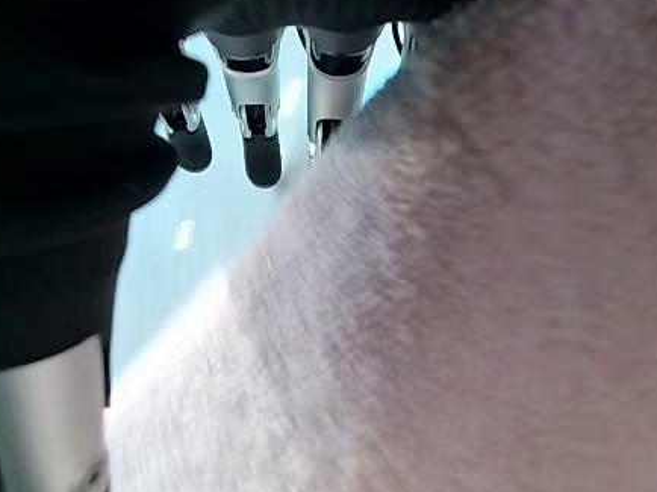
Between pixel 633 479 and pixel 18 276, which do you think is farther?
pixel 633 479

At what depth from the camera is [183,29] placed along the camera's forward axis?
0.06 meters

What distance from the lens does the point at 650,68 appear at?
9.7 centimetres

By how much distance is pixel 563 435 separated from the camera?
0.348 ft

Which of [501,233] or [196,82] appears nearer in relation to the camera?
[196,82]

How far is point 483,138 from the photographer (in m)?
0.11

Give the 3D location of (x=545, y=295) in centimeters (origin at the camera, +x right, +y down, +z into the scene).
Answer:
(4.7, 1.1, 10.6)

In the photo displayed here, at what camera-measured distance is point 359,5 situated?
9.9 cm

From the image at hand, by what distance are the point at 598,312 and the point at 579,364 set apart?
0.01 meters

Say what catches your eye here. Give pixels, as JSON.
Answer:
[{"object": "towel", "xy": [513, 345]}]

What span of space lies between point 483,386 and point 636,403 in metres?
0.03

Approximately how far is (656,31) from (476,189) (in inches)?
1.66

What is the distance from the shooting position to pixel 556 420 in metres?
0.11

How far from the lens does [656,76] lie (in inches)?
3.79

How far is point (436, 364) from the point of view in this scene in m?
0.11

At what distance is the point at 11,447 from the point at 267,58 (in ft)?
0.40

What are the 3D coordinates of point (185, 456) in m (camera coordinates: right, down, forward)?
(-0.041, 0.060, 0.129)
